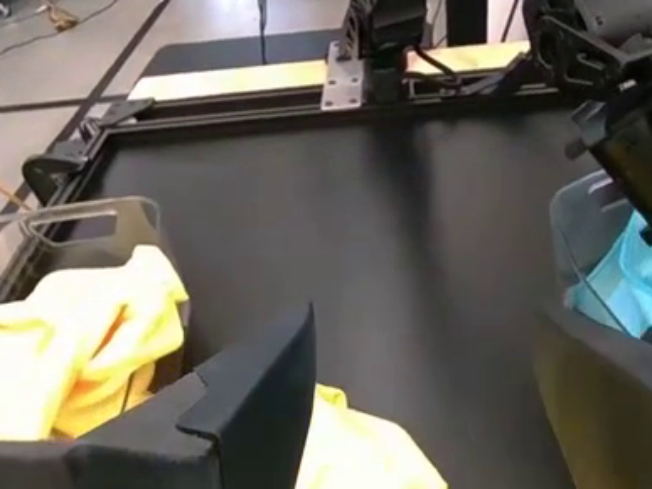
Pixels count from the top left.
What distance separates the spot at pixel [206, 29] from the camera?
[A] 305cm [B] 87cm [C] 163cm
Answer:
[A] 305cm
Not the pixel distance, the real one: how far is the spot at pixel [206, 29] from the spot at pixel [502, 326]?
[A] 438cm [B] 301cm
Answer:
[B] 301cm
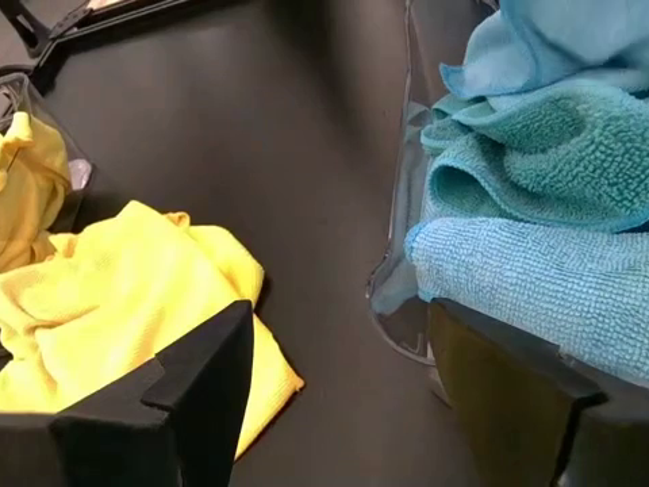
What distance separates the spot at pixel [283, 386] from the camera?
[A] 13cm [B] 18cm [C] 9cm [D] 26cm
Answer:
[D] 26cm
Not the pixel distance, the real one: how far is the spot at pixel [306, 175] from the spot at pixel [492, 449]?
[A] 17cm [B] 31cm
Answer:
[B] 31cm
